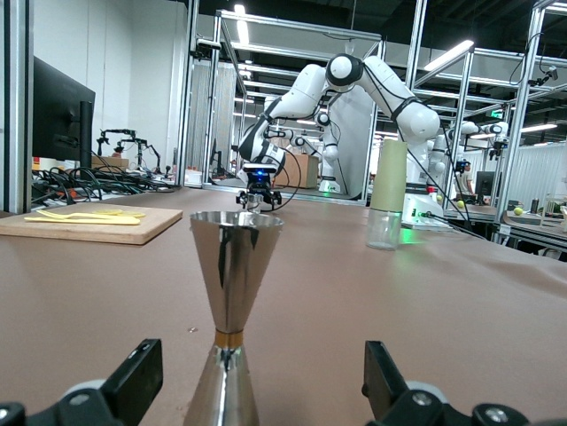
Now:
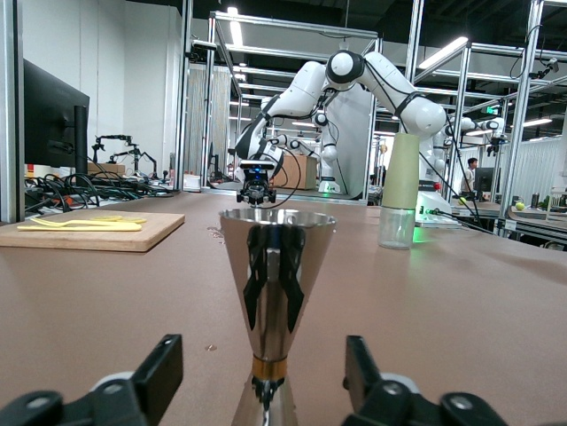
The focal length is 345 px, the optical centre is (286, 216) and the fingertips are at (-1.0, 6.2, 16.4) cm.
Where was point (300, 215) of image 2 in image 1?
[257, 217]
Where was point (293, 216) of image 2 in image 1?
[252, 218]
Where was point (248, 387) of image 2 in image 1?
[211, 354]
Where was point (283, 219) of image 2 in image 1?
[244, 221]
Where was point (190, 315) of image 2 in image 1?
[178, 302]
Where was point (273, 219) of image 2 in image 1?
[235, 221]
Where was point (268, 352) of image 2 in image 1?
[228, 327]
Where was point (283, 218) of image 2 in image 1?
[244, 220]
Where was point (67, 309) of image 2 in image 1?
[69, 293]
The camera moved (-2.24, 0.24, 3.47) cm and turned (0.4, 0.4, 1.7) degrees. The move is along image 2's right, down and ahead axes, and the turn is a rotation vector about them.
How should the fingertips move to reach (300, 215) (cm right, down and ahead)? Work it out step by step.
Same point in image 1: (257, 217)
Lens distortion: small
Corrected for the turn = (257, 217) rotated by (-0.4, -0.4, -1.7) degrees = (255, 220)
Shift in x = 255 - 300 = -45 px
Pixels from centre = 255 - 286 = -31 px
Depth = (focal length · move right - pixels from centre · move ahead) / shift = (345 · (-2.24) - (-31) · 3.47) / (-45) = (-772.8 - (-107.57)) / (-45) = -665.23 / (-45) = 14.8 cm
Right of the camera = (x - centre x) · depth / focal length = (300 - 286) · 14.8 / 345 = 0.6 cm
Down from the camera = (y - centre y) · depth / focal length = (215 - 216) · 14.8 / 345 = 0.0 cm
Offset = (right, down, depth) - fingertips = (0.6, 0.0, 14.8) - (-1.0, 6.2, 16.4) = (1.6, -6.2, -1.6) cm
Between the fingers? no
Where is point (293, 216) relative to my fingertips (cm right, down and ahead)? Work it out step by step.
Same point in image 1: (252, 218)
Lens distortion: small
Corrected for the turn = (252, 218) rotated by (-0.4, -0.4, -1.7) degrees = (250, 221)
Shift in x = 250 - 293 = -43 px
Pixels from centre = 250 - 286 = -36 px
Depth = (focal length · move right - pixels from centre · move ahead) / shift = (345 · (-2.24) - (-36) · 3.47) / (-43) = (-772.8 - (-124.92)) / (-43) = -647.88 / (-43) = 15.1 cm
Right of the camera = (x - centre x) · depth / focal length = (293 - 286) · 15.1 / 345 = 0.3 cm
Down from the camera = (y - centre y) · depth / focal length = (216 - 216) · 15.1 / 345 = 0.0 cm
Offset = (right, down, depth) - fingertips = (0.3, 0.0, 15.1) - (-1.0, 6.2, 16.4) = (1.3, -6.2, -1.3) cm
Between the fingers? no
